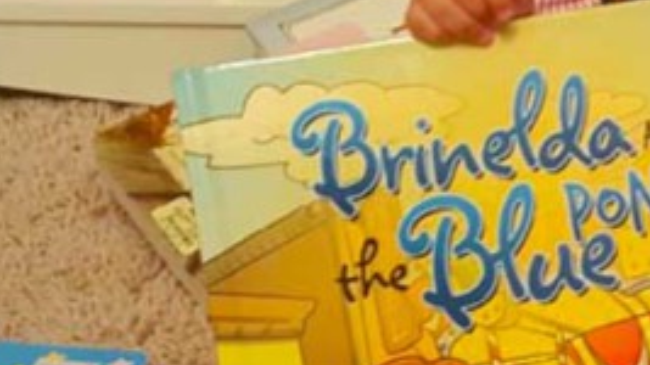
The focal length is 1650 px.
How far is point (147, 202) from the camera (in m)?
1.01
